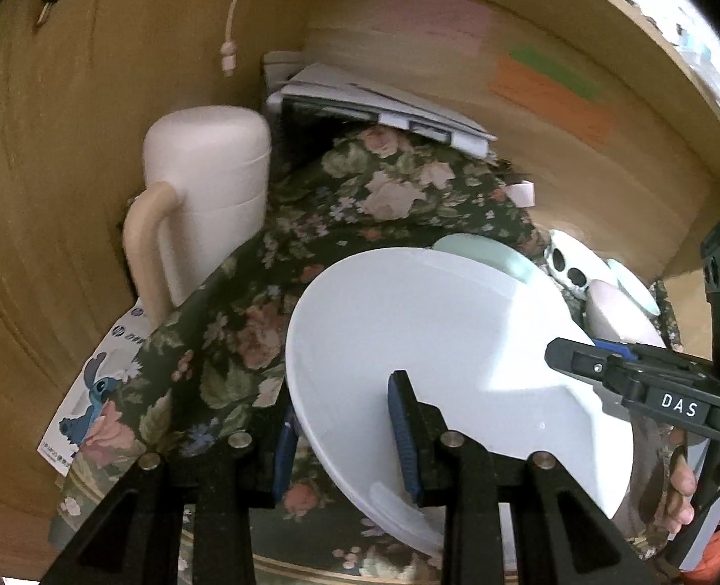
From the camera, how far is pixel (427,331)? Measure in cm. Leave out the unit. -> 16.6
What's the camera's distance to pixel (194,89)? Measure in cm. Leave out the unit. -> 16.2
Please identify which of pixel (341,420) and pixel (524,272) is nearest the camera. -> pixel (341,420)
camera-to-pixel (484,362) minus camera-to-pixel (380,365)? Measure in cm. Leave out the unit. -> 2.3
Length of the straight line joining pixel (341,420) and pixel (427,331)? Measure in cm. Leave out the unit. -> 7.9
Could you estimate how far pixel (327,464) is from the camera? Measure in cm. Leave out the unit. -> 8.5
What distance is there between pixel (327,464) and pixel (484,362)? Measure in cm. Leave out the unit. -> 11.4
